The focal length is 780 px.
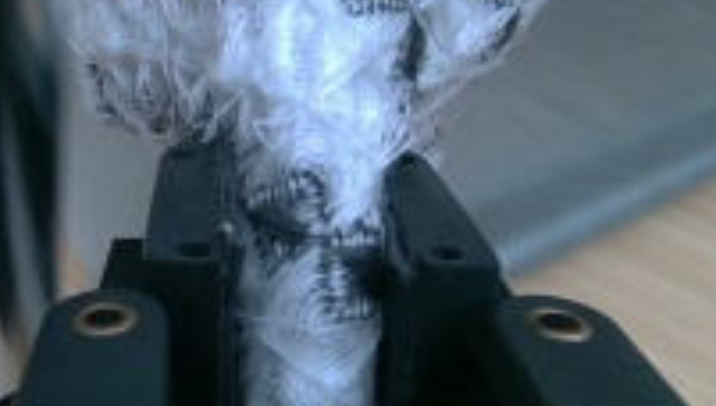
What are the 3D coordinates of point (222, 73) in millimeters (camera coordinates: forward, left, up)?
(93, 17, 16)

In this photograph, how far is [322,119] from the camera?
0.090 metres

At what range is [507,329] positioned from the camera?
75 mm

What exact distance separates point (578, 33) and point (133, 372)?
268 millimetres

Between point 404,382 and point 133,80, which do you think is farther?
point 133,80

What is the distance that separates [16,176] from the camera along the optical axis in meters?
0.184

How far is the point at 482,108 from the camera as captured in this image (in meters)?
0.255

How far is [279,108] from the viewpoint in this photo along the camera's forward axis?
0.090 metres

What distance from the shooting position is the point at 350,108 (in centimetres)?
9.2

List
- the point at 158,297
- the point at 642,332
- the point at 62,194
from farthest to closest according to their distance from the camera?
the point at 642,332, the point at 62,194, the point at 158,297

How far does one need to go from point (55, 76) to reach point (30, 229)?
0.173 ft

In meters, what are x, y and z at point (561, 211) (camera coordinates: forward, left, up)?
(0.234, -0.056, -0.002)

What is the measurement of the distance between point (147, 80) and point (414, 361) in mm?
55

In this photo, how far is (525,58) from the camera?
27.9cm

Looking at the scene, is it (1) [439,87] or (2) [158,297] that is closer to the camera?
(2) [158,297]

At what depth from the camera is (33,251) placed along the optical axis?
0.568 ft

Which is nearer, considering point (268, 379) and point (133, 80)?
point (268, 379)

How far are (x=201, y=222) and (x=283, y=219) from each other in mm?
10

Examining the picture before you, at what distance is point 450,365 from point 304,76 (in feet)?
0.118

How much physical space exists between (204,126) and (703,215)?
0.196 meters

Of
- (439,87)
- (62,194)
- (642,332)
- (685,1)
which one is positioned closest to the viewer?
(439,87)

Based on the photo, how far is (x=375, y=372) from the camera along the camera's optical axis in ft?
0.285

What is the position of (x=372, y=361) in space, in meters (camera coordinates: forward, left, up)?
(0.086, -0.001, -0.017)
